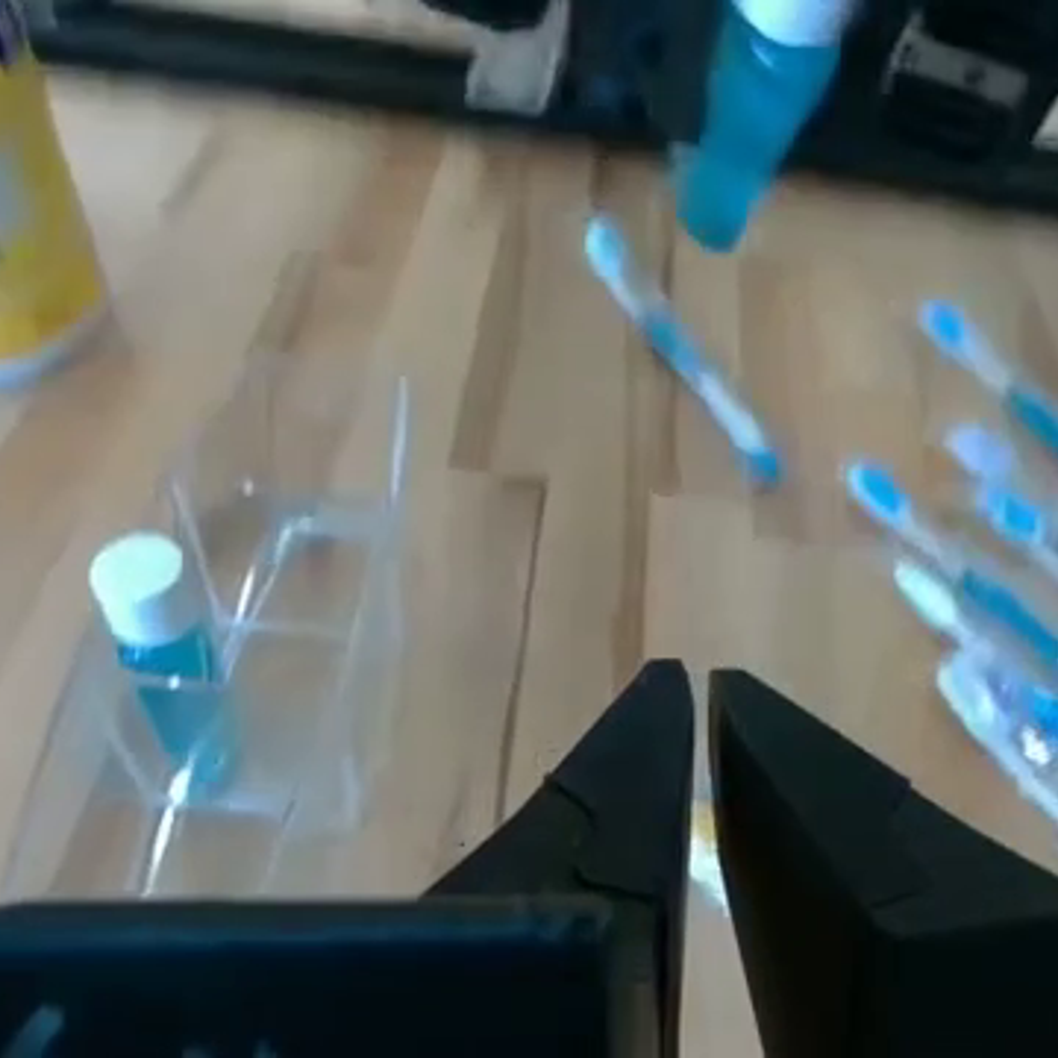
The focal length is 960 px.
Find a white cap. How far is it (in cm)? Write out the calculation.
Pixel: (151, 603)
Edge pixels: (119, 537), (170, 640)
Apparent size = √((170 - 119)² + (640 - 537)²) = 115 px
True size ≈ 3.0 cm
Depth = focal length × true size / apparent size = 960 × 3.0 / 115 = 25.0 cm
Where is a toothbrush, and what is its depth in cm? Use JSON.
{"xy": [642, 298], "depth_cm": 51.5}
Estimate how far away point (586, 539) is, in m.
0.406
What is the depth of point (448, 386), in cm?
45.1
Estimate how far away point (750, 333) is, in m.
0.512
